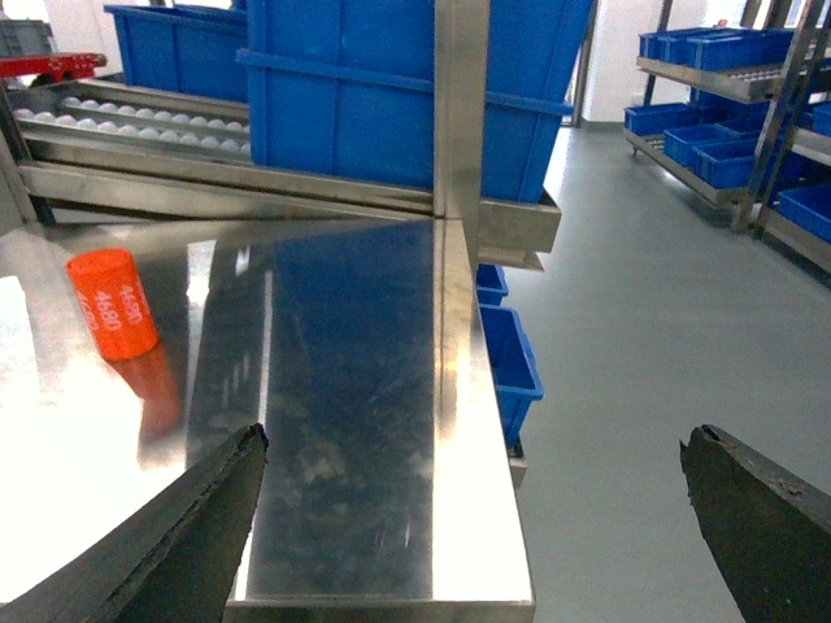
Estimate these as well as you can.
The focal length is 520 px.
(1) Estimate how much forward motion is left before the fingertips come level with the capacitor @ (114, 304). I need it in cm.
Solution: 28.2 cm.
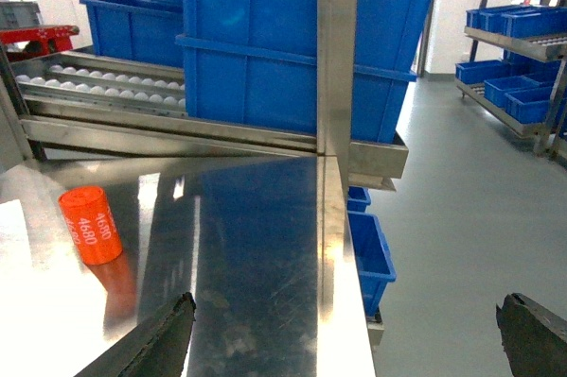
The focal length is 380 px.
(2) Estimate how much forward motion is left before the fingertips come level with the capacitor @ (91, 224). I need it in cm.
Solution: 28.3 cm.
